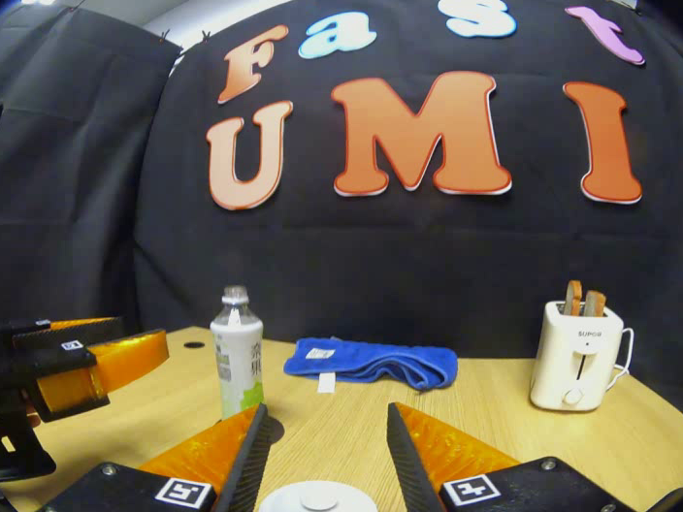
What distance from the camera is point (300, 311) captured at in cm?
69.6

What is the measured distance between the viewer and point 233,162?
0.756 meters

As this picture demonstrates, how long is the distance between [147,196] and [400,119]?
0.844 m

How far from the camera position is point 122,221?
84.4 centimetres

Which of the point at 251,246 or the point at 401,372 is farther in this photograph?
the point at 251,246

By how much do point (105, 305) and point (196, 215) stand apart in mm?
446

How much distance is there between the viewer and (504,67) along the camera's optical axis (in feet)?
1.562

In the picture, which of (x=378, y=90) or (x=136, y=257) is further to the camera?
(x=136, y=257)

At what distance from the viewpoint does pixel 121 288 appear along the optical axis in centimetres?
81.9

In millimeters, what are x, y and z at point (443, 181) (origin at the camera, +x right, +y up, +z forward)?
(195, 161, 551)

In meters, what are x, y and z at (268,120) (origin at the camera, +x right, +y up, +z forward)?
(-0.184, 0.402, 0.716)

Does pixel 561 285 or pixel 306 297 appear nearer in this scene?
pixel 561 285

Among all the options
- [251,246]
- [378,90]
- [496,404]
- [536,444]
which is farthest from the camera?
[251,246]

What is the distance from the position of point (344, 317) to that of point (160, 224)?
2.195 ft

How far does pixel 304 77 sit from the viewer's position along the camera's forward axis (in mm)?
694

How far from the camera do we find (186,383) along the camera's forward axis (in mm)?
456

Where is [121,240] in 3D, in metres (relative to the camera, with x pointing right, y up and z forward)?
(-0.726, 0.072, 0.837)

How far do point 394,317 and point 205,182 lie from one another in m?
0.651

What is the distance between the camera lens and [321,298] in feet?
2.215

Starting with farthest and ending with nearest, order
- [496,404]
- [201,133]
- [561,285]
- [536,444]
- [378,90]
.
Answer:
[201,133] > [378,90] > [561,285] > [496,404] > [536,444]

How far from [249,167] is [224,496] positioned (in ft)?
2.555

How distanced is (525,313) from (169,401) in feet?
2.147

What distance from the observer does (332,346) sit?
0.633m
